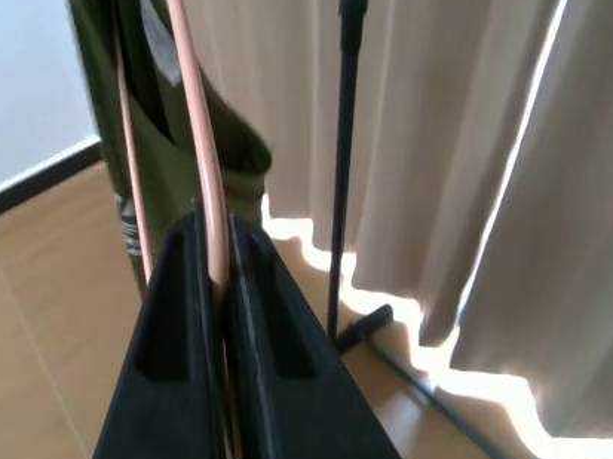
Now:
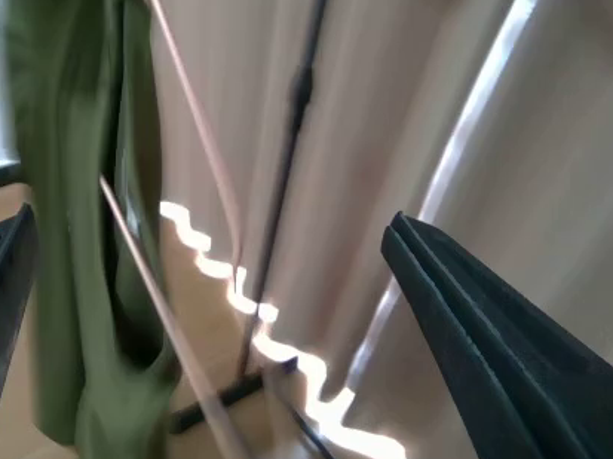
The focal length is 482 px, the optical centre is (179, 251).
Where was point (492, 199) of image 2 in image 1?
out of view
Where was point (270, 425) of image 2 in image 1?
[372, 382]
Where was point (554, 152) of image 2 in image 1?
out of view
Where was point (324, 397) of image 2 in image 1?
[427, 342]
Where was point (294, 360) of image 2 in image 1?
[386, 308]
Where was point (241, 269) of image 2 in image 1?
[308, 221]
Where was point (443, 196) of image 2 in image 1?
[547, 87]
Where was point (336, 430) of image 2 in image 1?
[447, 376]
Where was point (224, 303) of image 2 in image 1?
[301, 264]
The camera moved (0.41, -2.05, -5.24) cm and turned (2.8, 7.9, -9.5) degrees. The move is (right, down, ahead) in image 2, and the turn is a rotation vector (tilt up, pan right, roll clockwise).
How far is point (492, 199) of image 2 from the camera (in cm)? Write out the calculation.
Same point in image 1: out of view, so can't triangulate
Depth by eye ≈ 63.5 cm
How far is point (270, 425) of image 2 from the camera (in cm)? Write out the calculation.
Same point in image 1: (372, 382)
Lens distortion: small
Without the rotation = (372, 382) rotated by (-2.8, -7.9, 9.5) degrees = (276, 426)
Shift in x = 276 − 270 = 6 px, too small to triangulate
Depth by eye ≈ 112.4 cm
